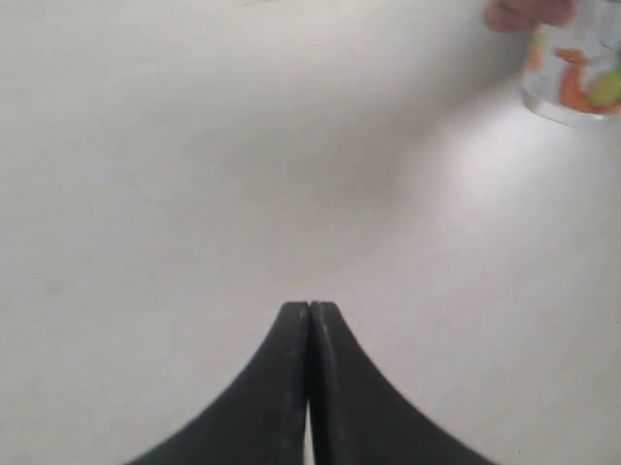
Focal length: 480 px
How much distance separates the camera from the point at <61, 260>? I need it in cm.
28 cm.
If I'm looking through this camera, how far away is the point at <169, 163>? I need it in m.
0.31 m.
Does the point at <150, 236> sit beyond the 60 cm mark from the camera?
No.
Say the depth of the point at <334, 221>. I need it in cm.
33 cm.
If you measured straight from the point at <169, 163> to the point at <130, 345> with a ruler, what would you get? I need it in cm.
11 cm.
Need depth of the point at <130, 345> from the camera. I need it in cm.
28 cm.
